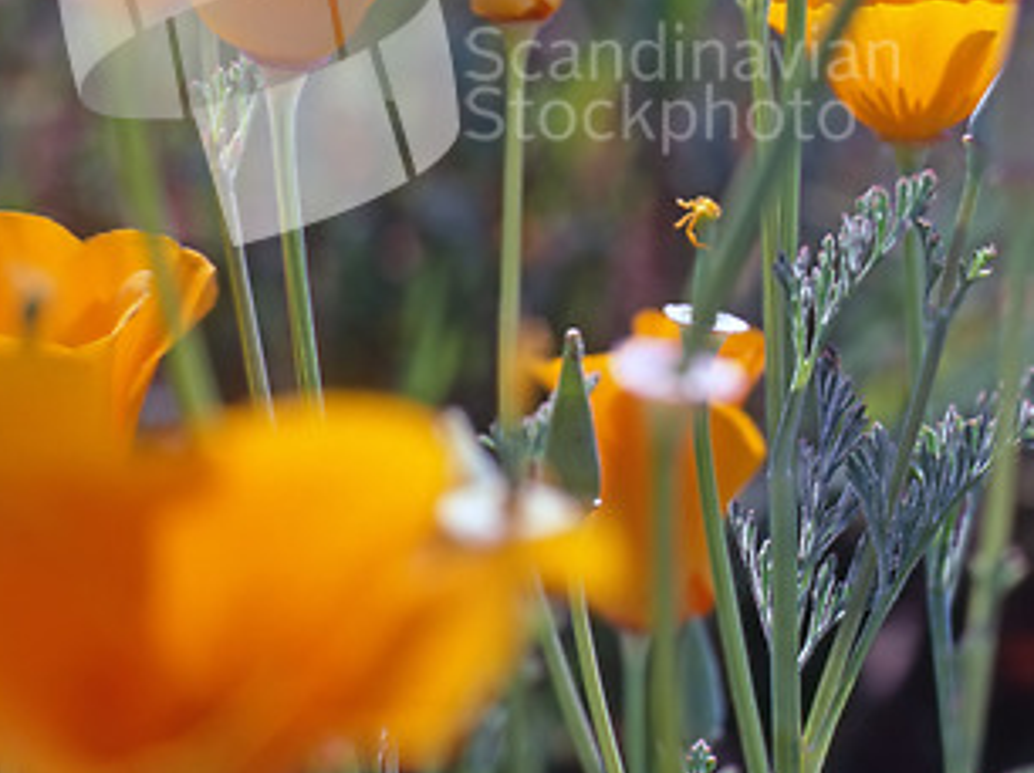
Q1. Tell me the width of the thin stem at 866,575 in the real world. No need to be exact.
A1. around 2 millimeters

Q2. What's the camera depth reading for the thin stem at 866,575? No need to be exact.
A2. around 358 millimeters

